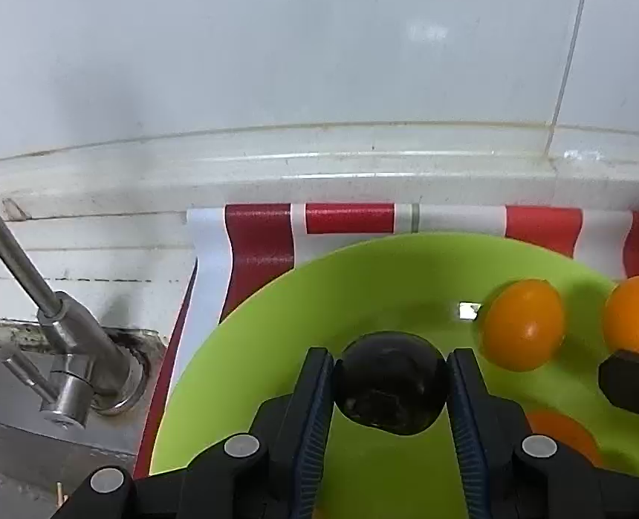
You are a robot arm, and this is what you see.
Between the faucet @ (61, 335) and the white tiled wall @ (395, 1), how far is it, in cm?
Approximately 18.9 cm.

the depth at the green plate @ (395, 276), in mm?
Depth: 194 mm.

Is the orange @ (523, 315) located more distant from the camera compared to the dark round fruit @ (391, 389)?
yes

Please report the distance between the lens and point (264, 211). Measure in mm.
Estimated at 214 mm.

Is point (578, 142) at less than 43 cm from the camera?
yes

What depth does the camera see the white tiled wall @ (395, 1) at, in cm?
Roughly 15.5 cm.

